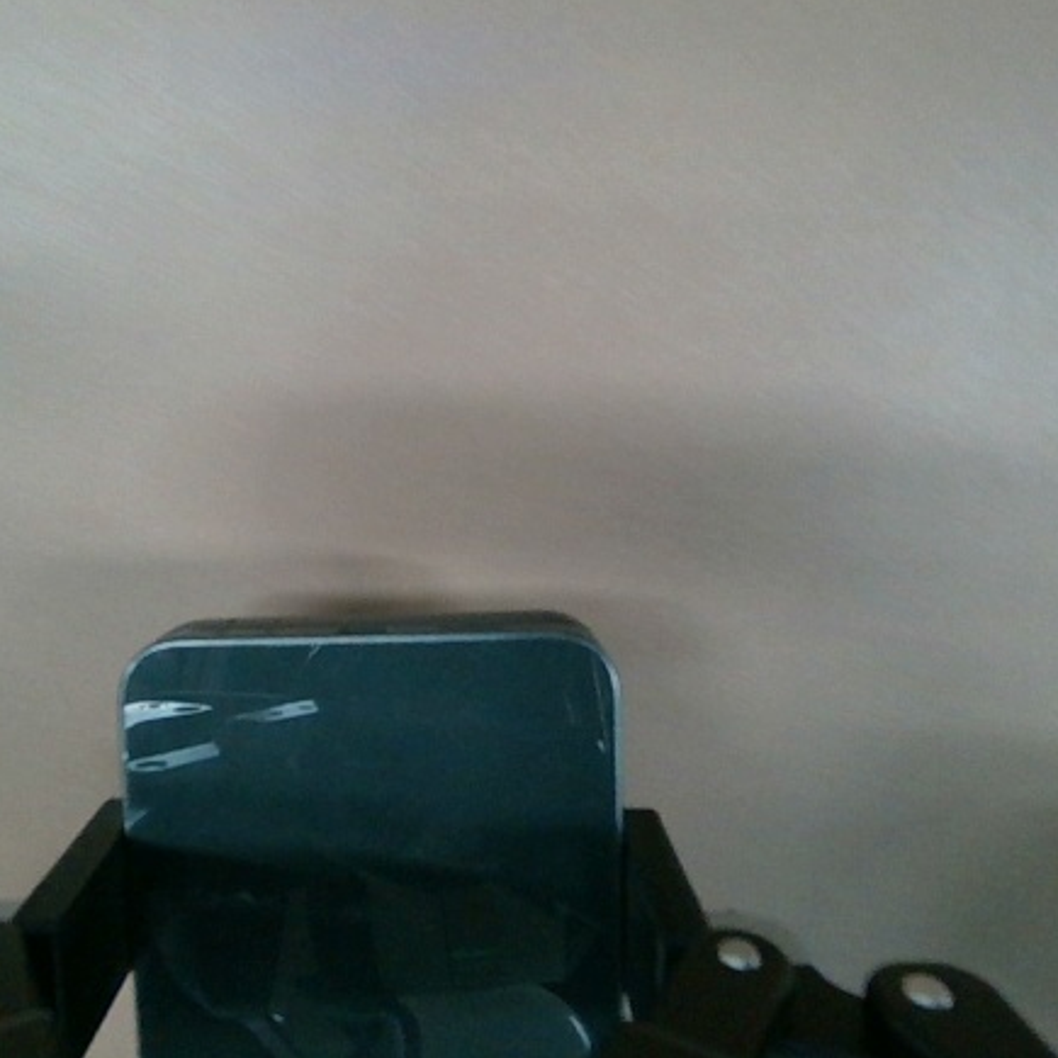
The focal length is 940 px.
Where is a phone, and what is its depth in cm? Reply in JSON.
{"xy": [378, 811], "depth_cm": 14.0}
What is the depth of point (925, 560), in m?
0.189
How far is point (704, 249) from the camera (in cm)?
17.7
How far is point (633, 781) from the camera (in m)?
0.196
